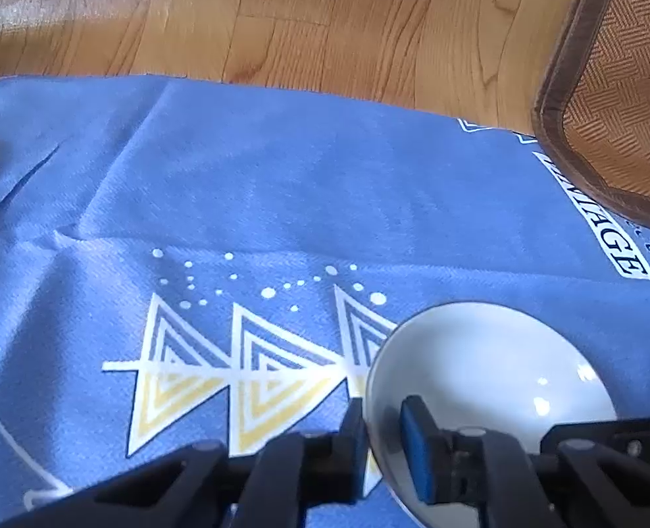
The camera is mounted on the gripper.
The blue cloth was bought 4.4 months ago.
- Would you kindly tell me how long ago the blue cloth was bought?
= 4.4 months ago
- distance from camera to the point at (448, 199) (cm)? Leave out the unit.
= 30.7
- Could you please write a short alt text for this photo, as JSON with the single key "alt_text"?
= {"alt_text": "A robot gripper beside a shiny white round dish on a patterned blue cloth, with a wooden surface behind."}
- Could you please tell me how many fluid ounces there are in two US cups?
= 16 fluid ounces
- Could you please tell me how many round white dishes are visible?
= One
- Given the white plate near (487, 370) and the point near (250, 186), return the one closer to the camera.
= white plate
- Is the camera closer to the point at (435, 218) than to the point at (631, 124)? Write 1 for yes and 0 for no.
= 1
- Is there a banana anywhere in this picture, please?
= No, there isn't.
